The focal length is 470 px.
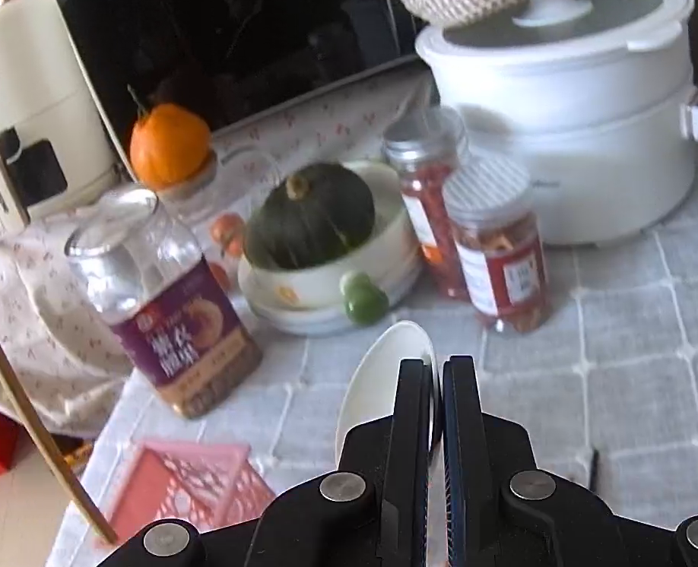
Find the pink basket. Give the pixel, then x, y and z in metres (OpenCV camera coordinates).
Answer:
(182, 486), at (-0.104, 0.125, 0.318)

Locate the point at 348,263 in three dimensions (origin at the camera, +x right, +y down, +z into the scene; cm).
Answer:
(0.0, -1.5, 42.3)

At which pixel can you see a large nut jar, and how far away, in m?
(167,303), 0.402 m

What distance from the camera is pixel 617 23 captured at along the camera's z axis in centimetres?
34.5

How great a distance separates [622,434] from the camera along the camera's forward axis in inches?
12.04

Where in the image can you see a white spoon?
(380, 387)

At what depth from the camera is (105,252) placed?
14.74 inches

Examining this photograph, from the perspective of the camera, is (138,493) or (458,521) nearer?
(458,521)

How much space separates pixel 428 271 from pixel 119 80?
395mm

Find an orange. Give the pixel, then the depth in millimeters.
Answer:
(171, 144), 481 millimeters

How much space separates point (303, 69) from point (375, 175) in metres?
0.20

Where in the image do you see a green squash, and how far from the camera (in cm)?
(312, 220), 44.0 cm

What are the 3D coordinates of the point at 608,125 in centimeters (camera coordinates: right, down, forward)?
(18.4, -11.2, 35.6)

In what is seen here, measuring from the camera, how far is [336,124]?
674mm

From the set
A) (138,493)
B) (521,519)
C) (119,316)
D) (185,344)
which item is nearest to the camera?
(521,519)

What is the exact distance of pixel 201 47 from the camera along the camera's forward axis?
558 millimetres

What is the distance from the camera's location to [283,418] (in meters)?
0.42

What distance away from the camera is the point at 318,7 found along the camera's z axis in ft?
1.83

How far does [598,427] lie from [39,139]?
0.68 meters

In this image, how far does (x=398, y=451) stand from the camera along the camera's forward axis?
8.7 centimetres

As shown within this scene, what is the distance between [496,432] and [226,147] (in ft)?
1.94

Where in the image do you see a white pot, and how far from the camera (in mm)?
[570,136], 367 mm

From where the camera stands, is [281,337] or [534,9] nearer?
[534,9]
